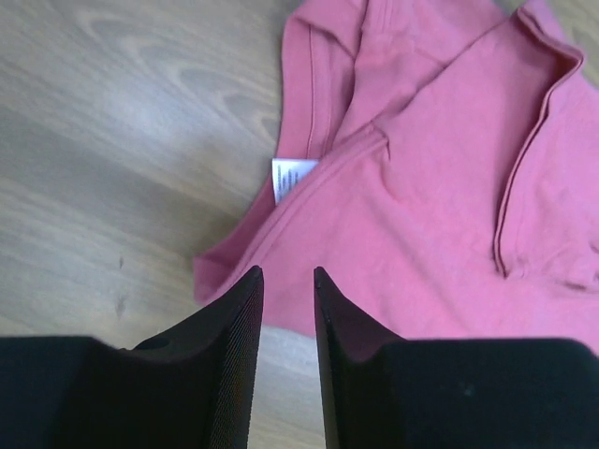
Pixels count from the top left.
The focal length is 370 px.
**Question:** what depth is pixel (x=319, y=430) at
Give it in m.
**Answer:** 0.254 m.

**Question:** Please report the distance between the lens and pixel (x=506, y=57). Give it in m.
**Answer:** 0.241 m.

**Question:** Please report the distance between the lens and pixel (x=66, y=69). Give it in m.
**Answer:** 0.178 m.

